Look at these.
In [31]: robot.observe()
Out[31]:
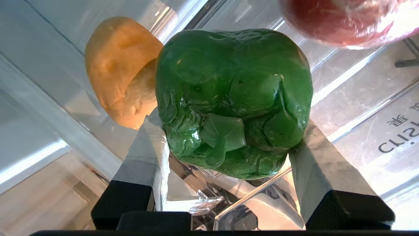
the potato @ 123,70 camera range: 14 centimetres
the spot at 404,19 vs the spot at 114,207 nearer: the spot at 114,207
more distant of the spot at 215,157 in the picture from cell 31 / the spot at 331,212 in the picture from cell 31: the spot at 215,157 in the picture from cell 31
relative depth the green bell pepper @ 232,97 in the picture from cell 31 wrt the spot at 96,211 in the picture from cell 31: 2 centimetres
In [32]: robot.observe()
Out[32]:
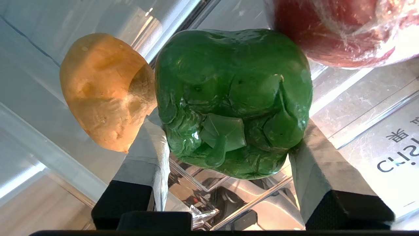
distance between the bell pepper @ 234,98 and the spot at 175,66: 3 centimetres
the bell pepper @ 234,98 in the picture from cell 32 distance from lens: 8 centimetres
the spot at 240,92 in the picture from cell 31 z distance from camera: 8 centimetres
